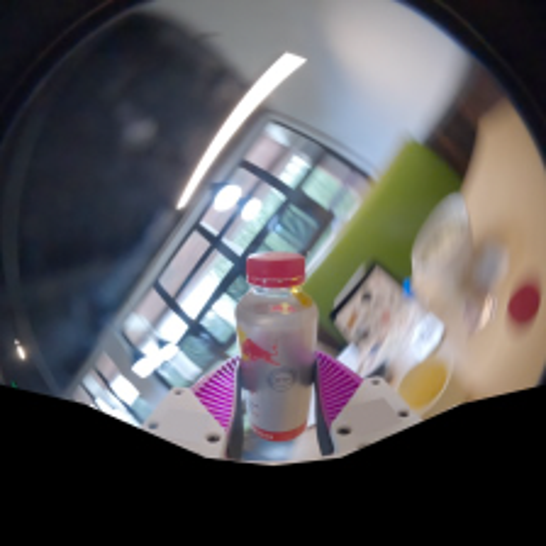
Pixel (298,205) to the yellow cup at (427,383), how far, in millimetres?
3158 millimetres.

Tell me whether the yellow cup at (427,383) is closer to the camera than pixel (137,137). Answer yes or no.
Yes.

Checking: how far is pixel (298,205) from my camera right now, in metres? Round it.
3.15 metres.

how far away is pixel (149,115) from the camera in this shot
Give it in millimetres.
1443 millimetres.

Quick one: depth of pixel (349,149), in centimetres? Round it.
267 centimetres.

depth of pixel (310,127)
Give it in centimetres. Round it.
279 centimetres.

